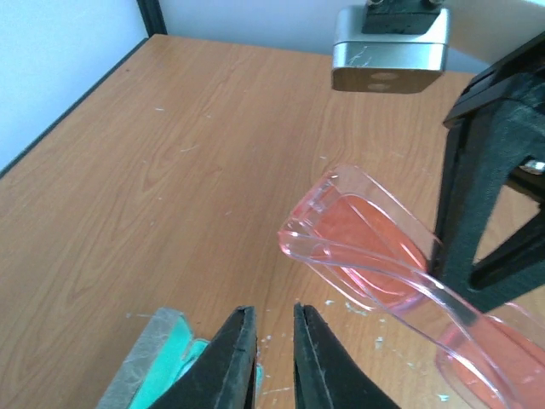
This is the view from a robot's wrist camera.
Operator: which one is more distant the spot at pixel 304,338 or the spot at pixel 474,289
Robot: The spot at pixel 474,289
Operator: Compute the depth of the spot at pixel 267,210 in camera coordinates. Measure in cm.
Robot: ~37.5 cm
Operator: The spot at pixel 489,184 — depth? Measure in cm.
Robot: ~11.4 cm
